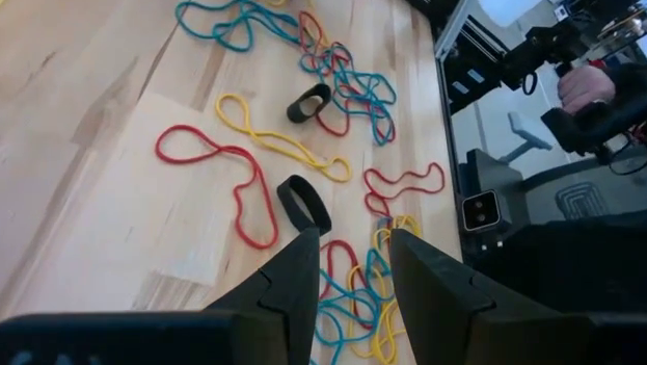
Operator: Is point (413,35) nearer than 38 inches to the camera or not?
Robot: Yes.
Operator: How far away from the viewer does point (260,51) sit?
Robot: 13.3 inches.
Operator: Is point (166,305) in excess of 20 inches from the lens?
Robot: No.
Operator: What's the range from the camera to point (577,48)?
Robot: 25.5 inches.
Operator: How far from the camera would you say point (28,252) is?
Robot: 6.9 inches.
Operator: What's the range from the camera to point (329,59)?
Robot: 15.7 inches.
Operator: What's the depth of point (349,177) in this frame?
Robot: 13.2 inches.
